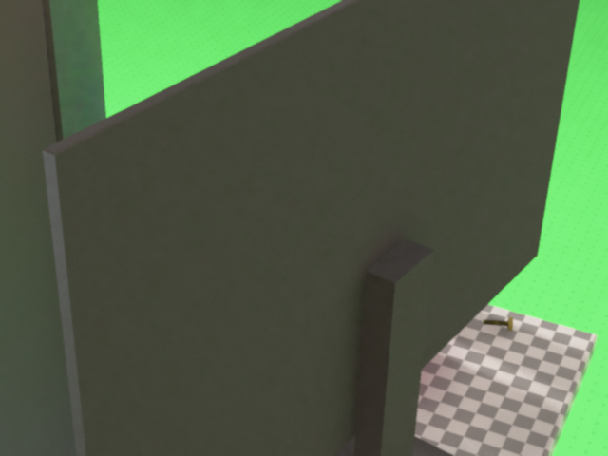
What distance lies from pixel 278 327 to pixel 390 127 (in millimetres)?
159

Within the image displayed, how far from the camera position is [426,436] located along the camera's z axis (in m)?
1.085

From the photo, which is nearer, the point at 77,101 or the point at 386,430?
the point at 77,101

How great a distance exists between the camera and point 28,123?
62.2 centimetres

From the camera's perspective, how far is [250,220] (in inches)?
26.55

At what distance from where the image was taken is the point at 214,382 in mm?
704

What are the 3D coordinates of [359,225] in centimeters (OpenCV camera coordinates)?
(3.9, -0.2, 79.4)

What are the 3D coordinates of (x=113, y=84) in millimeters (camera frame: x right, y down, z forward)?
(-563, -425, 3347)

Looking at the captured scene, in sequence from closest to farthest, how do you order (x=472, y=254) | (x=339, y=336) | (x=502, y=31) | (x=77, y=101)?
(x=77, y=101) → (x=339, y=336) → (x=502, y=31) → (x=472, y=254)

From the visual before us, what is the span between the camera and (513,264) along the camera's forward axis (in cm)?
109.1

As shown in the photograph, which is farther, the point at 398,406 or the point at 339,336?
the point at 398,406

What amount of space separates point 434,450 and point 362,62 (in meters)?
0.466

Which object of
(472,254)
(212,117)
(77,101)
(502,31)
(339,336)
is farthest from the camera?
(472,254)

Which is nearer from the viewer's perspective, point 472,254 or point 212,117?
point 212,117

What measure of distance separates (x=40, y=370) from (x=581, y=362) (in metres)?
0.659

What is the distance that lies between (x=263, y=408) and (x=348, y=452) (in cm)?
30.1

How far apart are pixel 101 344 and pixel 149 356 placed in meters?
0.047

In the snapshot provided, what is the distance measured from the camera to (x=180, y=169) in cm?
60.0

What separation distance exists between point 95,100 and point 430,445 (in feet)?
1.489

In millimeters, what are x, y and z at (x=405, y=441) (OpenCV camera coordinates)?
(84, 176, 936)

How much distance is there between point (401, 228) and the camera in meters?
0.853

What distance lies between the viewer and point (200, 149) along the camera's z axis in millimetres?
609

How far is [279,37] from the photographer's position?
638mm
